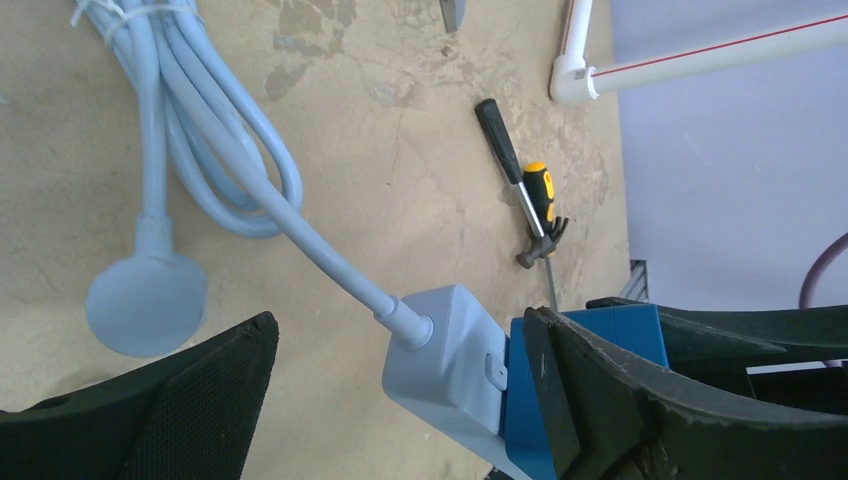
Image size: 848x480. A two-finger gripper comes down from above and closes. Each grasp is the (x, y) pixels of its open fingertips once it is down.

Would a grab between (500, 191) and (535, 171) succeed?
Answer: Yes

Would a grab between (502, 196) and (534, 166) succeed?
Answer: Yes

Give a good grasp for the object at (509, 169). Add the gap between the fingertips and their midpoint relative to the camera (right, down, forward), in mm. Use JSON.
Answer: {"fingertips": [[505, 207], [534, 158]], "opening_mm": 75, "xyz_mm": [88, -61, 422]}

